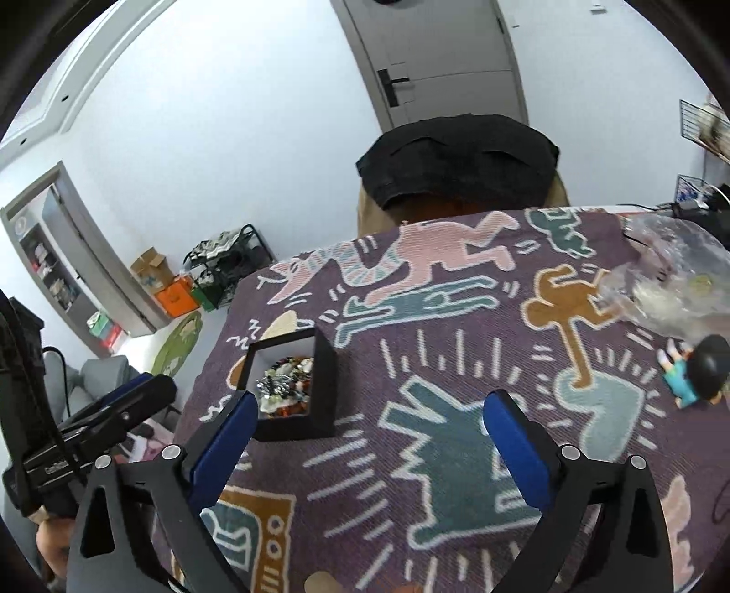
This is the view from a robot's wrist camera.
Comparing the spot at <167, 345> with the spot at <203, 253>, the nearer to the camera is the spot at <203, 253>.
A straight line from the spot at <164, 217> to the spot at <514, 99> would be 255.8 cm long.
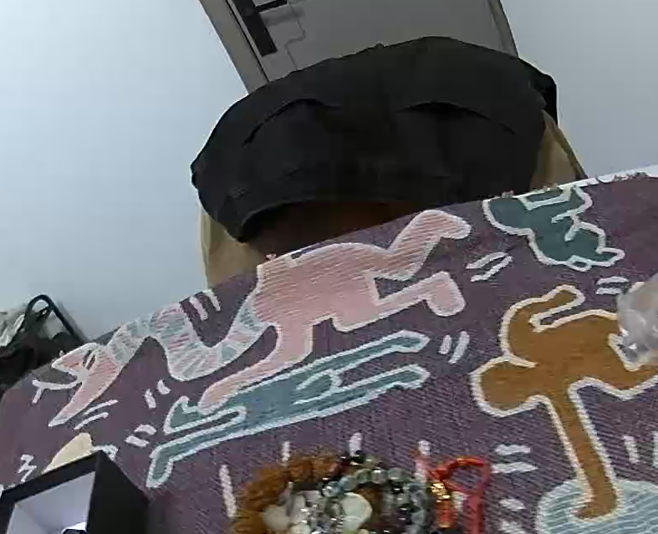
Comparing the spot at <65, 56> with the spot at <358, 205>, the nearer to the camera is the spot at <358, 205>.
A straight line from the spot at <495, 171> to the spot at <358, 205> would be 18.4 cm long.
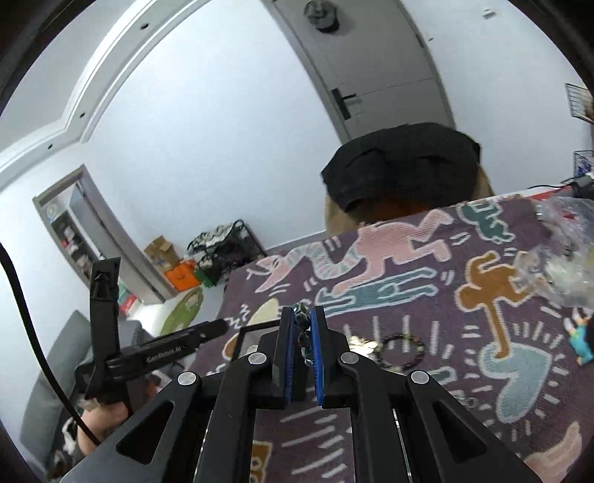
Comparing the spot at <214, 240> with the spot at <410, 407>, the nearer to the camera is the spot at <410, 407>.
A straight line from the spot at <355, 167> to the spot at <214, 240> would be 155.6 cm long.
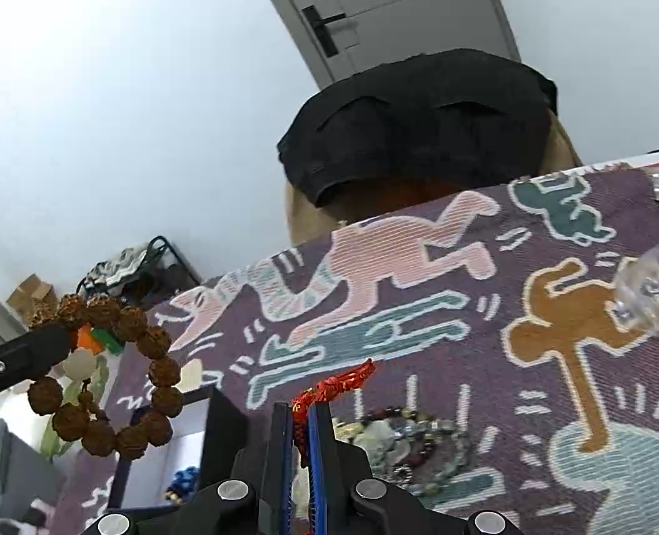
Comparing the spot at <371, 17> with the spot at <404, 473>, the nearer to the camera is the spot at <404, 473>.
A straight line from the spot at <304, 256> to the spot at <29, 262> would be 237.7 cm long.
